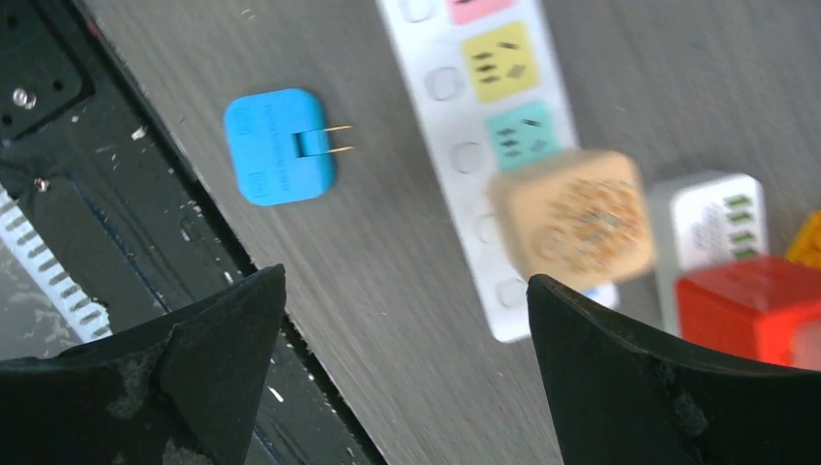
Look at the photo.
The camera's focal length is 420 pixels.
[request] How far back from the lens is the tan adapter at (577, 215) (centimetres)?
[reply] 17.9 centimetres
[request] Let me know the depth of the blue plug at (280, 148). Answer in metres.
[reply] 0.248 metres
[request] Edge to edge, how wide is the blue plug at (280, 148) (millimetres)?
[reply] 58 millimetres
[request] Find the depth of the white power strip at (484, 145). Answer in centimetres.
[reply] 23.1 centimetres
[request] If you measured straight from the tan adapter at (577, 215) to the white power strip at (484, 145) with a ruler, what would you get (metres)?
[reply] 0.073 metres
